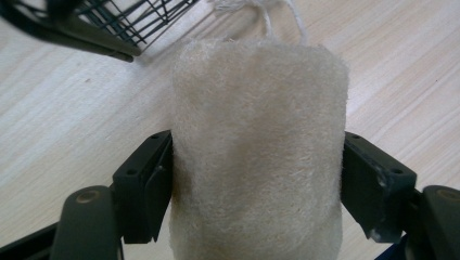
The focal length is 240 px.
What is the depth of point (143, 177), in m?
0.067
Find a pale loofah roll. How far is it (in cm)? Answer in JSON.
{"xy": [259, 146], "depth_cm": 7.1}
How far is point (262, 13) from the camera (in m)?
0.118
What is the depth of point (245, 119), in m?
0.070
